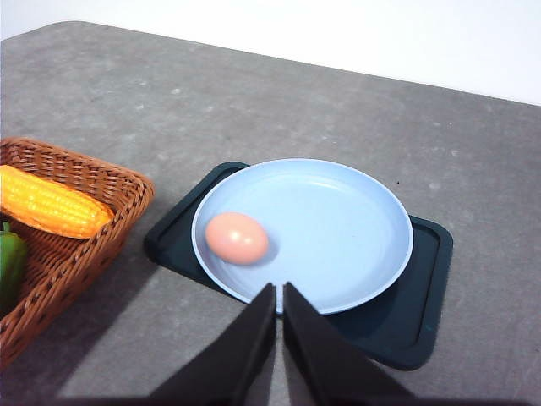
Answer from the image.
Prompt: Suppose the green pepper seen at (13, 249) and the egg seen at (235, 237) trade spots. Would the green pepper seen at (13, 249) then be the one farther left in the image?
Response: no

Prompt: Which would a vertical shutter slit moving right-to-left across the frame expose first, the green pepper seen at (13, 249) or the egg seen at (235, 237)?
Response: the egg

